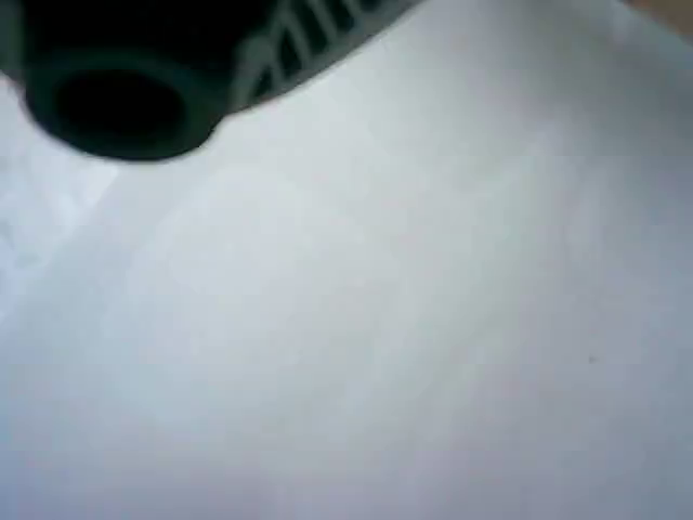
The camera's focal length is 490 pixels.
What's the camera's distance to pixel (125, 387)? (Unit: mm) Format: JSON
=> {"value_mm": 243}
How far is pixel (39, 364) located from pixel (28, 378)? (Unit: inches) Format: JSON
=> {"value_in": 0.4}
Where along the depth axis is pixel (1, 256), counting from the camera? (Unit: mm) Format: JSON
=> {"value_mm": 228}
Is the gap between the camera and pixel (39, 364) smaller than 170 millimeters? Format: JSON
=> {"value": false}
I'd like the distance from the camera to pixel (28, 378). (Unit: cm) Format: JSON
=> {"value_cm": 23.8}
